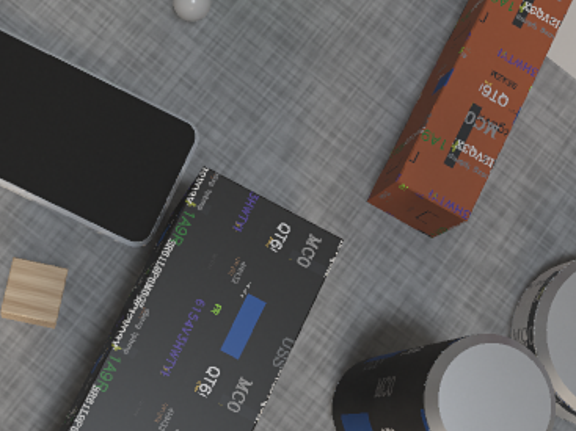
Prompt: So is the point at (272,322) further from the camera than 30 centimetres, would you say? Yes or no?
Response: yes

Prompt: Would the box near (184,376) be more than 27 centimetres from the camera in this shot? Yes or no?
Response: yes

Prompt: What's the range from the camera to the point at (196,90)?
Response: 55.6 centimetres

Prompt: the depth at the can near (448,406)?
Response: 41.3 centimetres

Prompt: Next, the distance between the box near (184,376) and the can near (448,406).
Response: 10.2 centimetres

